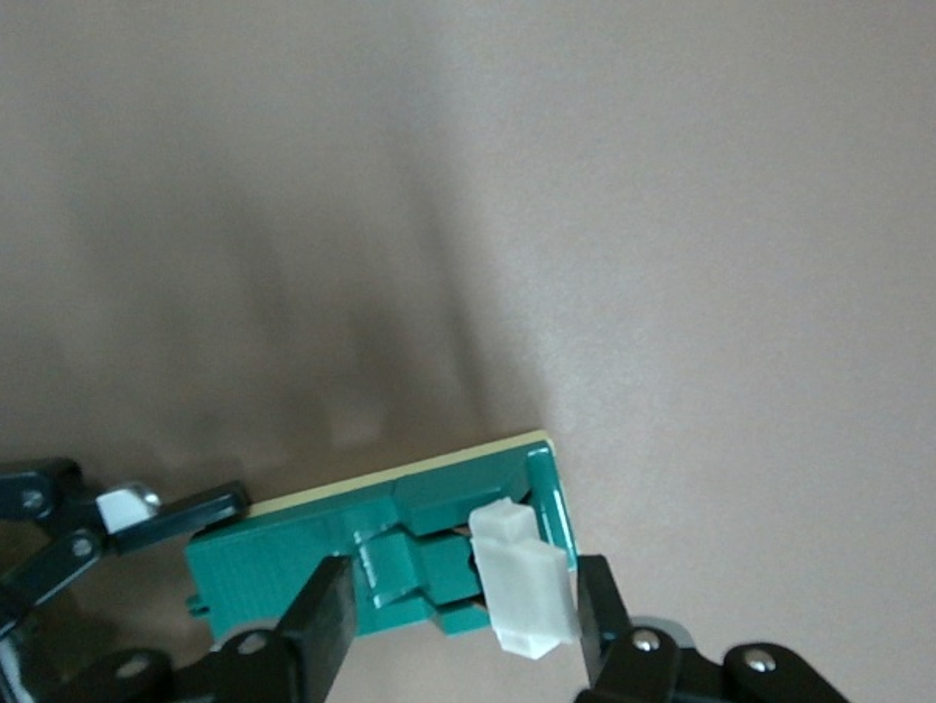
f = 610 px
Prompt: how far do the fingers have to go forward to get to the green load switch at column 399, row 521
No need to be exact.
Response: 25 millimetres.

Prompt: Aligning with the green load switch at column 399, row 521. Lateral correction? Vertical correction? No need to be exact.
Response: Left 20 millimetres, up 12 millimetres.

